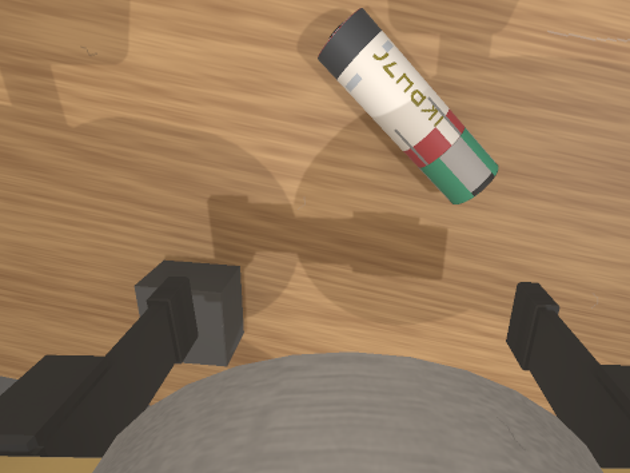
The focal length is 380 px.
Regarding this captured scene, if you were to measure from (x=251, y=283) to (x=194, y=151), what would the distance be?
62 mm

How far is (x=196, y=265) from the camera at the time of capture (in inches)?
6.86

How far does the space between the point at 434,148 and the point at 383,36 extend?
0.038m

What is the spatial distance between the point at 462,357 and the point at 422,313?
3.2cm

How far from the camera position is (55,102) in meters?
0.158

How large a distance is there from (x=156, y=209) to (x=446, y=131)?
122mm

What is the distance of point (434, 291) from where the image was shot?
166mm

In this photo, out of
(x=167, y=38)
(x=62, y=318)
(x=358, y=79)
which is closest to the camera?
(x=358, y=79)

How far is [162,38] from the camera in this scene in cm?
14.3

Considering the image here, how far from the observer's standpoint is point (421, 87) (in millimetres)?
120

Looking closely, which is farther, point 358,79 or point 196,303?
point 196,303

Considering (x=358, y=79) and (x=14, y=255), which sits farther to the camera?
(x=14, y=255)

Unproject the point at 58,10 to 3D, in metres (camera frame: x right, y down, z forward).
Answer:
(-0.091, -0.081, 0.145)

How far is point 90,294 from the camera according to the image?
19.2 centimetres

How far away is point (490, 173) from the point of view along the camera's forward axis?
12.6 centimetres

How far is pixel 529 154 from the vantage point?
139mm

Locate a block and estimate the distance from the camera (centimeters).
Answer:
[210,306], 15.6 centimeters

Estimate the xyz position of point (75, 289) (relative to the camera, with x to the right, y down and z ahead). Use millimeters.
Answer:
(-112, 25, 192)

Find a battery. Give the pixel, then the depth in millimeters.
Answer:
(407, 108), 120 millimeters
